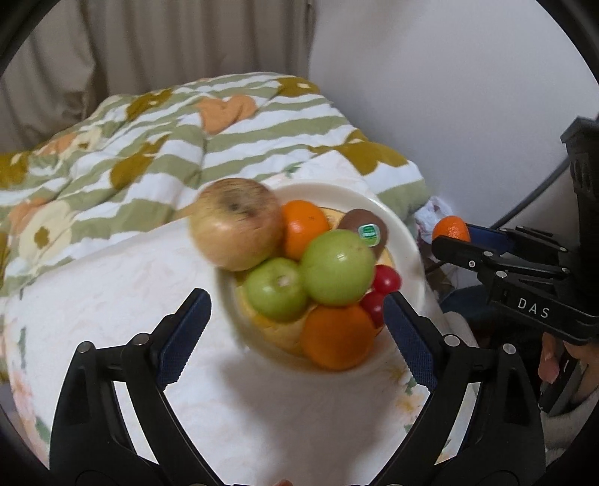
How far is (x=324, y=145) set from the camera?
62.0cm

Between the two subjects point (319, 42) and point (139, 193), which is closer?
point (139, 193)

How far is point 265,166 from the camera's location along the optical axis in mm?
510

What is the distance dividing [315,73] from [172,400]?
1321mm

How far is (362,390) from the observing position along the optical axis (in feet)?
0.543

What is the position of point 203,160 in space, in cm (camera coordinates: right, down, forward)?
(-26.0, -18.8, 57.5)

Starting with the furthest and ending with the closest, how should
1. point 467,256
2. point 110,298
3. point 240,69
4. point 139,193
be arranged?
point 240,69 > point 139,193 > point 110,298 > point 467,256

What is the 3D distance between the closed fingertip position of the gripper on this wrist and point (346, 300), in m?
0.041

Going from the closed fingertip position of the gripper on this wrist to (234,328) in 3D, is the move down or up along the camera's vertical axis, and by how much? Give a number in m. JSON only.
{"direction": "down", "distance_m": 0.042}

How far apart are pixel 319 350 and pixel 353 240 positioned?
0.081 m

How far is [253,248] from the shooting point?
0.153 m

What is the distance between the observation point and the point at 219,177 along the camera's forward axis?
53.0 centimetres

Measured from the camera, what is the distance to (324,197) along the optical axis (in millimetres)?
257

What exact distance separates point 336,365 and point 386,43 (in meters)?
0.895

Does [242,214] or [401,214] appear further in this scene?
[401,214]

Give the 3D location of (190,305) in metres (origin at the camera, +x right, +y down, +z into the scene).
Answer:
(-0.048, 0.035, 0.091)

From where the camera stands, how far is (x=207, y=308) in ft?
0.349

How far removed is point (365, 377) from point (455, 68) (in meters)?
0.727

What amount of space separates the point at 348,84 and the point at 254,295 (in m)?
0.987

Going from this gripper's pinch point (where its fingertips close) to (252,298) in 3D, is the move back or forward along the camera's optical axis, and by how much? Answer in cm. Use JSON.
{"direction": "forward", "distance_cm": 3.6}

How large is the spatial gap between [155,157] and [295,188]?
1.465ft

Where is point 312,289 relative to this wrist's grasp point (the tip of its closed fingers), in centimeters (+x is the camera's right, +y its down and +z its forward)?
(1.0, 0.7, 2.4)

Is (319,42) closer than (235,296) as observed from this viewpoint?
No

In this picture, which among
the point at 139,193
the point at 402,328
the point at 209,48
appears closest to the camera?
the point at 402,328

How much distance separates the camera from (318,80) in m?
1.021

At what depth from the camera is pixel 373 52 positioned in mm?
633

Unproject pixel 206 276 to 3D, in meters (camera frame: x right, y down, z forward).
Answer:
(-0.091, 0.048, 0.214)
